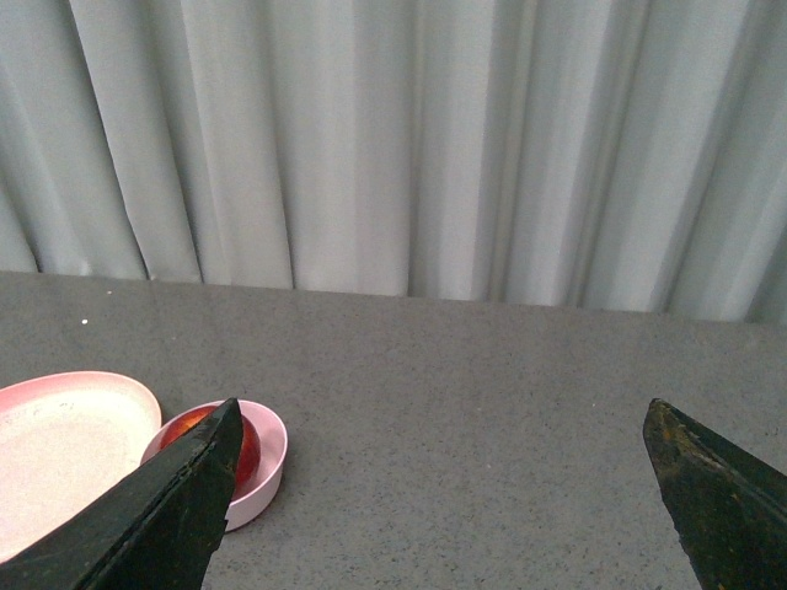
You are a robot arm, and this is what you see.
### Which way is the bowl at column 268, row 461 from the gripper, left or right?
left

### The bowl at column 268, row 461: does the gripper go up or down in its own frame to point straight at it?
down

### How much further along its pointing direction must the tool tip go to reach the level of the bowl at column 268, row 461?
0.220 m

